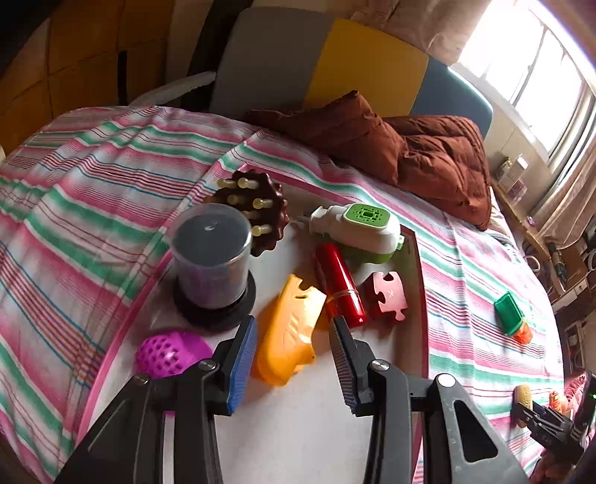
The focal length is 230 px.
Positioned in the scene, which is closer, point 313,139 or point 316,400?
point 316,400

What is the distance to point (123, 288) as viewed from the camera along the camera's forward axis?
132mm

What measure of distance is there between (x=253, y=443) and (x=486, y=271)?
1.358ft

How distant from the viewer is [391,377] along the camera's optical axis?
0.066 metres

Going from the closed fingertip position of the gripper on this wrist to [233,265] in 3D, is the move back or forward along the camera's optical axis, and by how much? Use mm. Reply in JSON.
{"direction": "back", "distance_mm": 25}

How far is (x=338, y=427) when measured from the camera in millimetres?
119

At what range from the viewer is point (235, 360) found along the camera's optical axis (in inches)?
3.18

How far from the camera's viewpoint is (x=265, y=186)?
0.151 metres

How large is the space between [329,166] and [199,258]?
0.870 ft

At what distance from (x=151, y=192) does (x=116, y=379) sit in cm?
18.4

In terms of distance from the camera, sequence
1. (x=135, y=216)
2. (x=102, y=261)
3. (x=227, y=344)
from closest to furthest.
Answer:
(x=227, y=344) → (x=102, y=261) → (x=135, y=216)

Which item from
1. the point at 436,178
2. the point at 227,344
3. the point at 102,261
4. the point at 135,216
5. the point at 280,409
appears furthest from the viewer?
the point at 436,178

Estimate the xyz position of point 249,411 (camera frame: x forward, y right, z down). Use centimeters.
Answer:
(11.5, -2.6, 9.1)

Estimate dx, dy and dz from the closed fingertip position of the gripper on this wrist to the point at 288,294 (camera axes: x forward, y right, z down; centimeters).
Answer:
(1.1, -0.2, -1.3)

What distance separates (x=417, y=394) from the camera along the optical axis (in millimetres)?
62

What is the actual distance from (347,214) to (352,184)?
12.2cm

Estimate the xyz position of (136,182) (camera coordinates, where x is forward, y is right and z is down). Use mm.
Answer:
(202, -175, -86)

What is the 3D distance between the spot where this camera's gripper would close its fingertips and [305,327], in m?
0.009

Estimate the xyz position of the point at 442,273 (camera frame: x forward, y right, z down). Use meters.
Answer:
(0.248, 0.191, 0.017)

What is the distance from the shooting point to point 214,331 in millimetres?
138

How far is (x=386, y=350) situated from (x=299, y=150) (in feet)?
0.941

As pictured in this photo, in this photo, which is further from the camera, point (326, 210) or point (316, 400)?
point (326, 210)

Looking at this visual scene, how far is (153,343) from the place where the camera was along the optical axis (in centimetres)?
8.7

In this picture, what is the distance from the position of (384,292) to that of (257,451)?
0.490ft

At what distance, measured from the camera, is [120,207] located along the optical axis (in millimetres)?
179

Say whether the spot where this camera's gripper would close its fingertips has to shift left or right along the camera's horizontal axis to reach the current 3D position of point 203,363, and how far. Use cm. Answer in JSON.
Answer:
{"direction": "left", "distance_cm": 3.4}

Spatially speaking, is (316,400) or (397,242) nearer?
(316,400)
